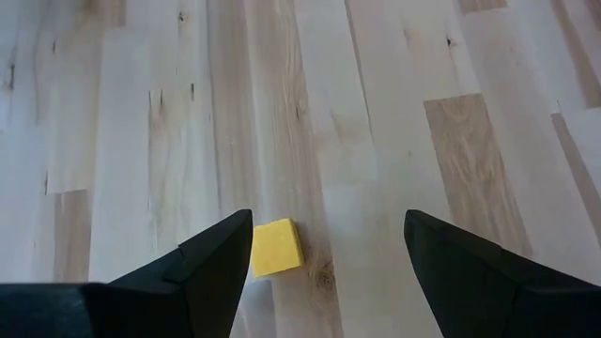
Compare the depth of the spot at pixel [374, 317] and the spot at pixel [256, 61]. Which is farther? The spot at pixel [256, 61] lies farther out.
Q: distance between the spot at pixel [43, 174] and the spot at pixel [256, 61]? It comes to 19.4 cm.
What distance separates the spot at pixel [524, 99] from the camera? The depth is 23.0 cm.
Straight-line distance, the spot at pixel [564, 135] to the spot at pixel [353, 212]? My estimate is 16.6 cm.
